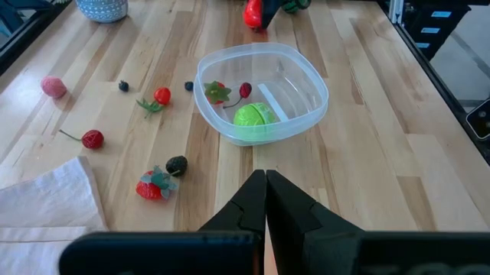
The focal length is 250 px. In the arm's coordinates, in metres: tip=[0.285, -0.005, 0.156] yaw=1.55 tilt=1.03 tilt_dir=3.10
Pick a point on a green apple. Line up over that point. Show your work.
Green apple: at (252, 118)
Going straight down, the gripper lands at: (252, 269)
Offset right in the picture ≈ 0.000 m
Offset up in the picture ≈ 0.155 m
Picture right, in the arm's axes = (cos(yaw), sin(yaw)) = (cos(1.55), sin(1.55)) = (0.021, 1.000)
Picture up, in the arm's axes = (-sin(yaw), cos(yaw)) = (-1.000, 0.021)
Move = offset right × picture right + offset up × picture up = 0.000 × (0.021, 1.000) + 0.155 × (-1.000, 0.021) = (-0.155, 0.003) m
Target = tip + move = (0.285, -0.005) + (-0.155, 0.003) = (0.130, -0.002) m
Length of the move = √((-0.155)² + 0.003²) = 0.155 m
Lined up to begin with (within 0.02 m)? 0.155 ≥ 0.02, so no
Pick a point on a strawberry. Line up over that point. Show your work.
Strawberry: at (153, 186)
Going straight down, the gripper lands at: (252, 269)
Offset right in the picture ≈ -0.110 m
Offset up in the picture ≈ 0.079 m
Picture right, in the arm's axes = (cos(yaw), sin(yaw)) = (cos(1.55), sin(1.55)) = (0.021, 1.000)
Picture up, in the arm's axes = (-sin(yaw), cos(yaw)) = (-1.000, 0.021)
Move = offset right × picture right + offset up × picture up = -0.110 × (0.021, 1.000) + 0.079 × (-1.000, 0.021) = (-0.081, -0.108) m
Target = tip + move = (0.285, -0.005) + (-0.081, -0.108) = (0.204, -0.113) m
Length of the move = √((-0.081)² + (-0.108)²) = 0.135 m
Lined up to begin with (within 0.02 m)? 0.135 ≥ 0.02, so no
